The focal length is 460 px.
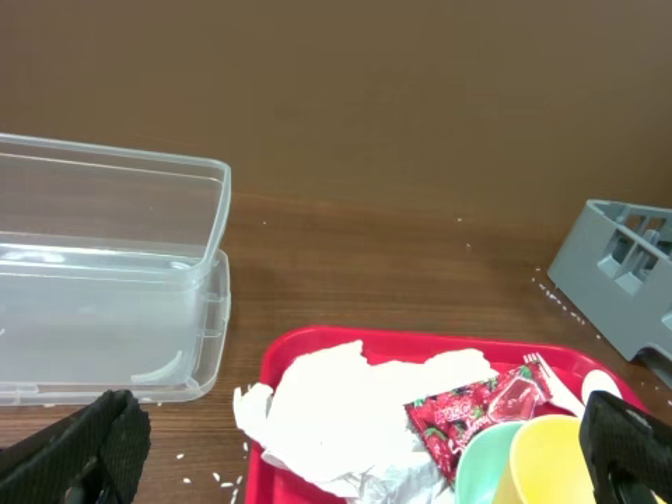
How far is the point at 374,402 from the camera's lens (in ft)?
0.993

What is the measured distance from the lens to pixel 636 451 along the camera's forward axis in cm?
7.3

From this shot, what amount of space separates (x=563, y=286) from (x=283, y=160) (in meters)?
0.375

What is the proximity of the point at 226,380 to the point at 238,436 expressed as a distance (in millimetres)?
48

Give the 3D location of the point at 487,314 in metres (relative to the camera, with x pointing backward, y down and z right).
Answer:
(-0.451, 0.063, 0.154)

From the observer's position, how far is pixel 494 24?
535 mm

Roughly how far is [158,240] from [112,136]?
191 millimetres

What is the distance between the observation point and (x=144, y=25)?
0.496m

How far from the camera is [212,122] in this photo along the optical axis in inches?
21.90

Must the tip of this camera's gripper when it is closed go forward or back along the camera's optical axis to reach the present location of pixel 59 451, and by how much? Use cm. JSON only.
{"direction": "back", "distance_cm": 2.3}

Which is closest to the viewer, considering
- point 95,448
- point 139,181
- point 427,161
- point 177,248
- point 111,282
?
point 95,448

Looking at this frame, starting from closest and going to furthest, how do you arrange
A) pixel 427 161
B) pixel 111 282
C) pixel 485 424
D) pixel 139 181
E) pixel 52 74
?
pixel 111 282
pixel 485 424
pixel 139 181
pixel 52 74
pixel 427 161

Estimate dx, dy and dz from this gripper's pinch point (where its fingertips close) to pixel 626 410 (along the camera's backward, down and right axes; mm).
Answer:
(18, -6, 47)

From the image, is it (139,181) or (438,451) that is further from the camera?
(139,181)

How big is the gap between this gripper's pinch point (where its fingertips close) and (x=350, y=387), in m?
0.228

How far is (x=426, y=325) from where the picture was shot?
41.8 cm

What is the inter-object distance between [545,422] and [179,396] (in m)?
0.224

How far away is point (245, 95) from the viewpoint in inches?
21.44

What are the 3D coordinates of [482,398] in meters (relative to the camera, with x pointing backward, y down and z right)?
(-0.313, 0.103, 0.103)

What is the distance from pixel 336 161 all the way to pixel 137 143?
9.54 inches

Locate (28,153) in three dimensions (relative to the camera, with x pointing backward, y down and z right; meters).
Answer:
(-0.376, -0.079, -0.245)

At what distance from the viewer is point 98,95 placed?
0.526 m

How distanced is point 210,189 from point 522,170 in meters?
0.450

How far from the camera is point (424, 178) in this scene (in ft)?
2.061

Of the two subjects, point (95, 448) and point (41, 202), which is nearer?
point (95, 448)

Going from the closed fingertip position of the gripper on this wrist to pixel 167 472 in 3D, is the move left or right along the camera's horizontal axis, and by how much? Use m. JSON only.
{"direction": "left", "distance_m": 0.100}

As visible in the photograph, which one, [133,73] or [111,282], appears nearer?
[111,282]
